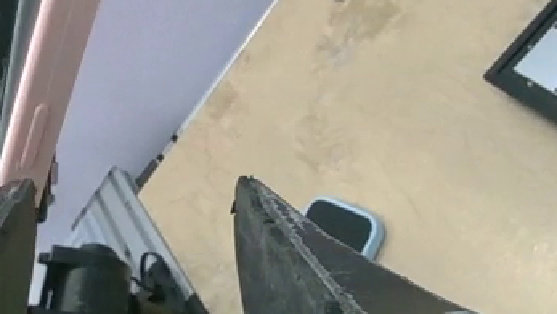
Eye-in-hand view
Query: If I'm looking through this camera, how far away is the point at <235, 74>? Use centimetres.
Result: I'd say 77.3 centimetres.
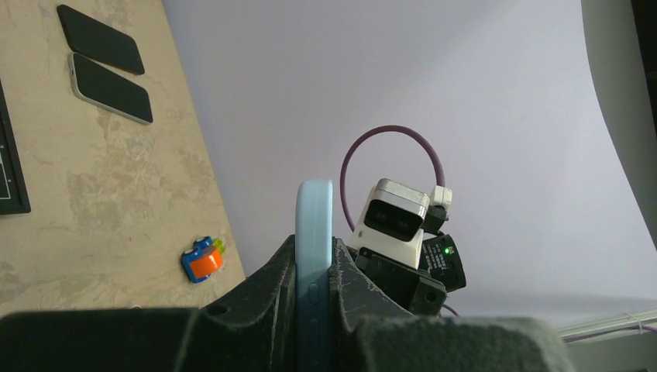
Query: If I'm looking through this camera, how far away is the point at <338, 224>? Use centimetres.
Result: I'd say 79.9 centimetres.
